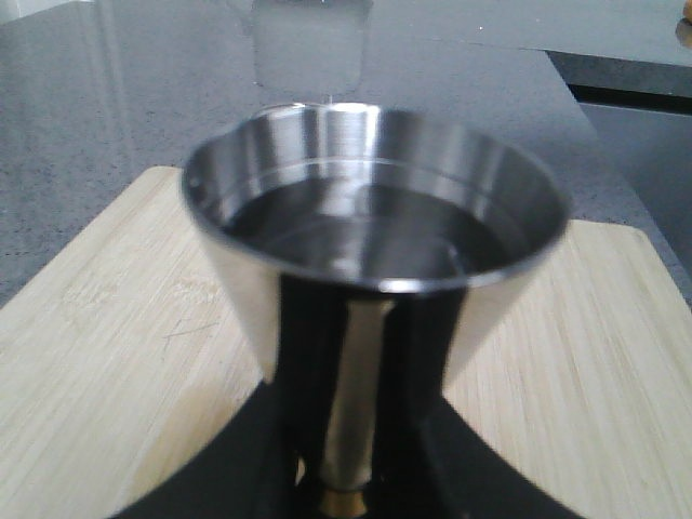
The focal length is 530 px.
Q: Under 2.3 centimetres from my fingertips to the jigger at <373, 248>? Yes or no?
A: No.
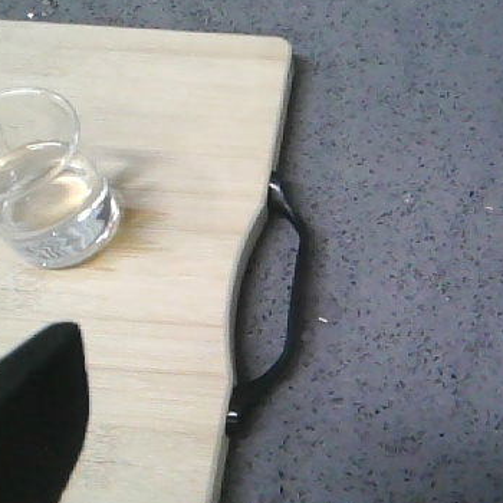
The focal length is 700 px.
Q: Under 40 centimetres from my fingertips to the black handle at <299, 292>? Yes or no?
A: Yes.
